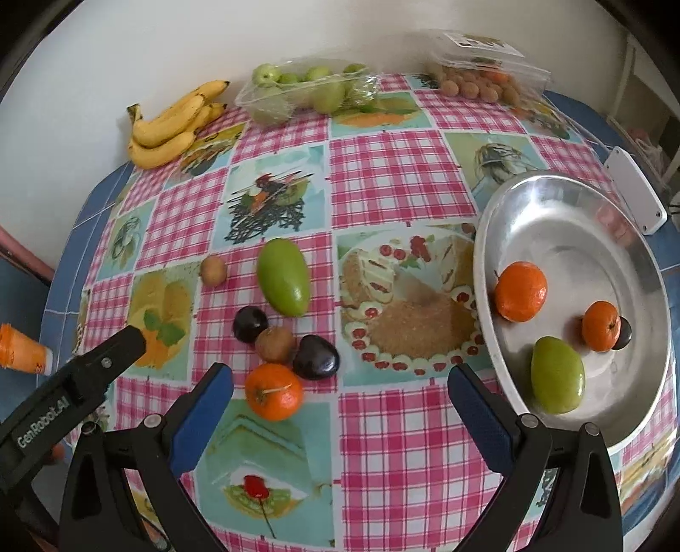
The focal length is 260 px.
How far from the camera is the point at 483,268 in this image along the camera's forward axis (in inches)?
5.39

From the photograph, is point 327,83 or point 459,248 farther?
point 327,83

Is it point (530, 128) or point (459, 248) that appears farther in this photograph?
point (530, 128)

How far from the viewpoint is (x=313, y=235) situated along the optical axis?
0.204 meters

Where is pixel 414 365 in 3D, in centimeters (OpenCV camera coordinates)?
(4.8, 4.6, 15.5)

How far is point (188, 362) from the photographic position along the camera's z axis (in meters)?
0.185

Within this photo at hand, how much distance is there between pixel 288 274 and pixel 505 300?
136 mm

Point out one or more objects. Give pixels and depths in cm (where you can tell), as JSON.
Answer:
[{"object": "worktop", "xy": [395, 170], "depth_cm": 21.5}, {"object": "metal bowl", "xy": [565, 238]}]

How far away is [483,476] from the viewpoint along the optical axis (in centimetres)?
11.6

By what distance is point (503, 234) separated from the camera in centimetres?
16.2

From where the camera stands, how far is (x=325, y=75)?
0.889 ft

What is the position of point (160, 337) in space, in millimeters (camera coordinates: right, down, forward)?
(-167, 42, 200)

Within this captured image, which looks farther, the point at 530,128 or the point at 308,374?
the point at 530,128

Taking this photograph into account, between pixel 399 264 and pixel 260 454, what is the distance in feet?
0.549

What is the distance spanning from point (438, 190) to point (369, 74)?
0.164m

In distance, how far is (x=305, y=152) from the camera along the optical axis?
0.246 metres

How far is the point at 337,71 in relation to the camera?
28.0 cm

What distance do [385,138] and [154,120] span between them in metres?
0.394
